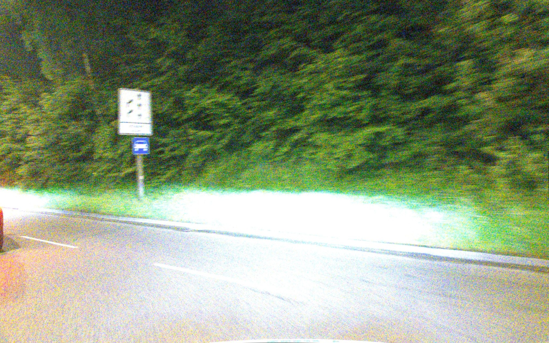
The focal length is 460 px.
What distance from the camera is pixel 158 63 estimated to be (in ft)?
65.7

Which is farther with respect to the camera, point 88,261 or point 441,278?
point 88,261

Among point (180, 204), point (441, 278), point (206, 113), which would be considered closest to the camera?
point (441, 278)

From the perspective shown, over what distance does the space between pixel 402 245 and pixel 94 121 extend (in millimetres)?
21584

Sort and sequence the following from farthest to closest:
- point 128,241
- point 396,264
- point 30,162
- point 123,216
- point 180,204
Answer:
1. point 30,162
2. point 123,216
3. point 180,204
4. point 128,241
5. point 396,264

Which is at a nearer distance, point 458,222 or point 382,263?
point 382,263

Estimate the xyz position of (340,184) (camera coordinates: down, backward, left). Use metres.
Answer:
(0.43, -13.47, -1.80)

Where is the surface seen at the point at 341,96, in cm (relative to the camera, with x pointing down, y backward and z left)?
(-188, -1256, -170)

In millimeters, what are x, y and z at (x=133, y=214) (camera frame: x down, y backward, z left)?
(1471, -15516, 4896)

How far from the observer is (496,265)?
739cm

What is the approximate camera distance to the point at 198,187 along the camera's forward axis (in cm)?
1735

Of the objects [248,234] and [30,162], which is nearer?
[248,234]

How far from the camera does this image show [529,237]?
753cm

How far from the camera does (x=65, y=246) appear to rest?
10289 millimetres

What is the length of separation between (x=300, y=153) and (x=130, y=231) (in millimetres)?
5974

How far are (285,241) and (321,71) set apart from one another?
199 inches

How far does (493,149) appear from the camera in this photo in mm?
9941

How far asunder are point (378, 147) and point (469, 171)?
141 inches

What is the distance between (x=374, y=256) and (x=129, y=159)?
13.7 metres

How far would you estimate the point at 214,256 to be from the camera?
8.63 metres

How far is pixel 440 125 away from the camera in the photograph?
46.6 ft

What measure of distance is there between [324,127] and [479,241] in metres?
6.77

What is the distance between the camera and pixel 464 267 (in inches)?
289
